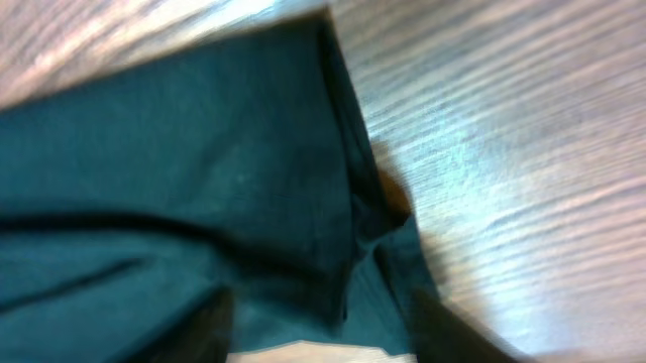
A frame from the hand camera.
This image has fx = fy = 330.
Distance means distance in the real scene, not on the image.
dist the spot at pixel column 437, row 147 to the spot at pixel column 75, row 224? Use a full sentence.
The distance from the spot at pixel column 437, row 147 to the spot at pixel column 75, row 224 is 19.0 cm.
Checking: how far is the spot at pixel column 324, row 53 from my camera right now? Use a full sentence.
The image puts the spot at pixel column 324, row 53 at a depth of 12.3 cm.
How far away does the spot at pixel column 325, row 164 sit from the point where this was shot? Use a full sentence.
The distance between the camera and the spot at pixel column 325, row 164 comes out to 15.1 cm.
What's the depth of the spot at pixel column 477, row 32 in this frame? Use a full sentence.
In camera coordinates, the spot at pixel column 477, row 32 has a depth of 11.5 cm.
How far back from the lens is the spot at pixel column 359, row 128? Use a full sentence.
Along the camera's viewing axis, the spot at pixel column 359, row 128 is 14.0 cm out.
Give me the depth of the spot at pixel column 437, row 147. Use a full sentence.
The camera sees the spot at pixel column 437, row 147 at a depth of 14.4 cm.
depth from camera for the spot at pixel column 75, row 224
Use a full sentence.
Along the camera's viewing axis, the spot at pixel column 75, row 224 is 17.4 cm out.
